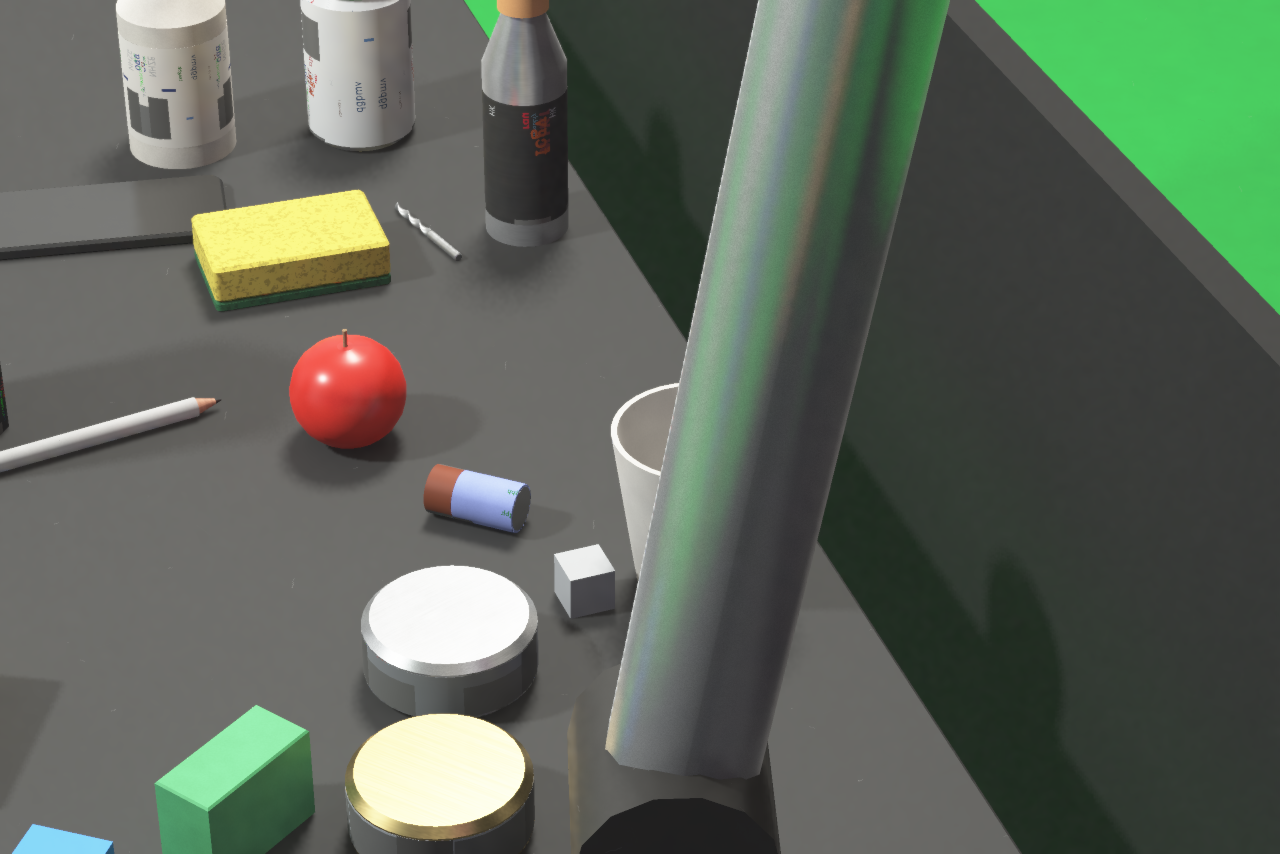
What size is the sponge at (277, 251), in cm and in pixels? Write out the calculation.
Physical size: about 10.9 cm
Edge pixels: (198, 265), (384, 234)
Size in the image = sqrt((384 - 198)^2 + (265 - 234)^2) = 189 px
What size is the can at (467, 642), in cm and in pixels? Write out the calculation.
Physical size: about 8.3 cm
Edge pixels: (362, 642), (537, 642)
Size in the image = 537 - 362 = 175 px
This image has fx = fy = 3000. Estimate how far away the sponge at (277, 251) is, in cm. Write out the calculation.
Depth = focal length * physical size / size in the image = 3000 * 10.9 / 189 = 173.0 cm
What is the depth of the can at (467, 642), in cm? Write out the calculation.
Depth = focal length * physical size / size in the image = 3000 * 8.3 / 175 = 142.3 cm
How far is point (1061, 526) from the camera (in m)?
1.518
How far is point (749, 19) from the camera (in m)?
1.835
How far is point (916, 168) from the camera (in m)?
1.618
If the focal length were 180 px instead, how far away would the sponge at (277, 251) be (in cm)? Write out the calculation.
Depth = focal length * physical size / size in the image = 180 * 10.9 / 189 = 10.4 cm
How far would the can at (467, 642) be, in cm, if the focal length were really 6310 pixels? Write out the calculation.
Depth = focal length * physical size / size in the image = 6310 * 8.3 / 175 = 299.3 cm
